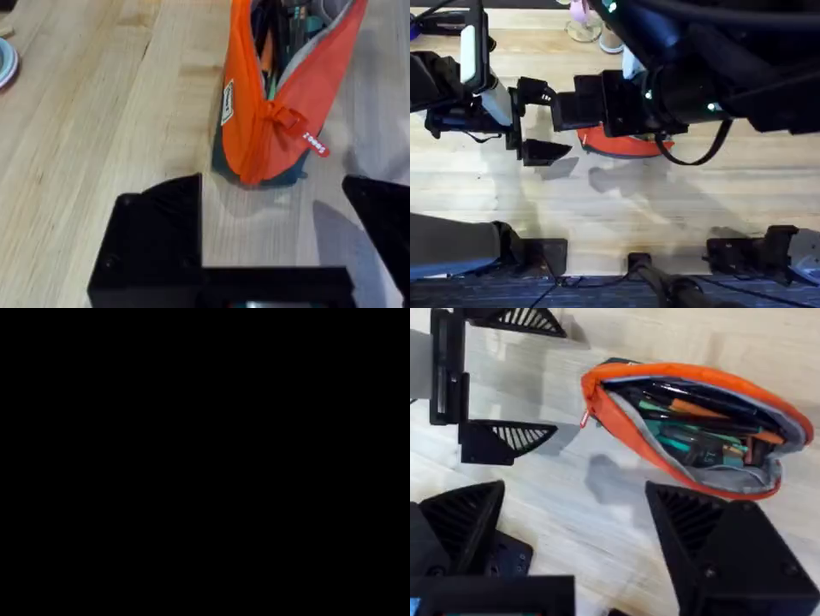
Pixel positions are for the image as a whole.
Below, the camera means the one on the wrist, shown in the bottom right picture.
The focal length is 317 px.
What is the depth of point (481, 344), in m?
0.450
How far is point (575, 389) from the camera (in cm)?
41.2
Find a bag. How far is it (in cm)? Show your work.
Position in the image: (696, 421)
Endpoints: (596, 366), (781, 469)
Size in pixels = sqrt((781 - 596)^2 + (469 - 366)^2) = 212 px
Physical size: about 21.0 cm
Distance from the camera = focal length * physical size / size in pixels = 317 * 21.0 / 212 = 31.4 cm
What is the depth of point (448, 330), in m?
0.271
